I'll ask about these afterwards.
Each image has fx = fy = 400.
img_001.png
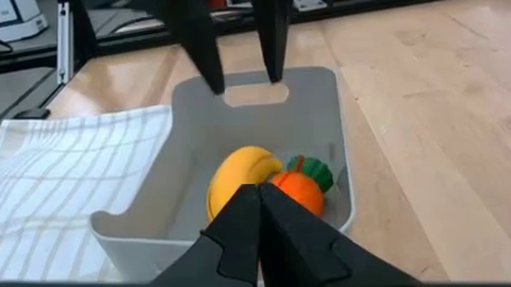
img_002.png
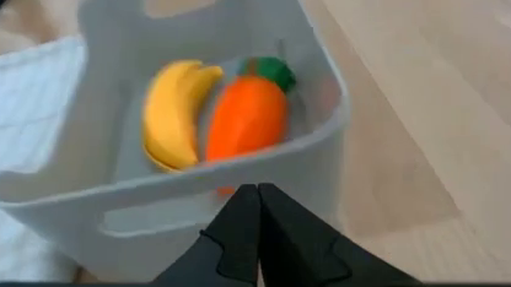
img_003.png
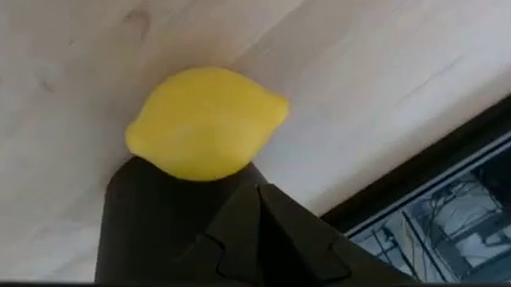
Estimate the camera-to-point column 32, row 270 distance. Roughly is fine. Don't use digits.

Twenty-two centimetres

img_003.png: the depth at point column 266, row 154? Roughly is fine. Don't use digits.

Twenty-two centimetres

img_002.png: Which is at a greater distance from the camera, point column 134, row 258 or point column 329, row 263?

Point column 134, row 258

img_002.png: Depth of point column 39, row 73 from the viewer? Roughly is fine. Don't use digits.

Thirty-four centimetres

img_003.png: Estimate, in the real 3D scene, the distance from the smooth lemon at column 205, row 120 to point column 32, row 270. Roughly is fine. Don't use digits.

Sixteen centimetres

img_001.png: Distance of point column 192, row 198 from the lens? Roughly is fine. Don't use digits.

Thirty-three centimetres

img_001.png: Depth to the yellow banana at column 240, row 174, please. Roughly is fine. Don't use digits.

Thirty centimetres

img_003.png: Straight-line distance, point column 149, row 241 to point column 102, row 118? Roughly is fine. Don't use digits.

Six centimetres

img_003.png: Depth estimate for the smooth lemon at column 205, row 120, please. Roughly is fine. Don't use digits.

Thirteen centimetres

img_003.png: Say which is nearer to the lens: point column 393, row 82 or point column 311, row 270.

Point column 311, row 270

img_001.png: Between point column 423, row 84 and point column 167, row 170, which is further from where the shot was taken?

Point column 423, row 84

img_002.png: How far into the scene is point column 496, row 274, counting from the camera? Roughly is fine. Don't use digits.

Seventeen centimetres

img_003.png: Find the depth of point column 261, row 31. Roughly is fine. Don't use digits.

Sixteen centimetres

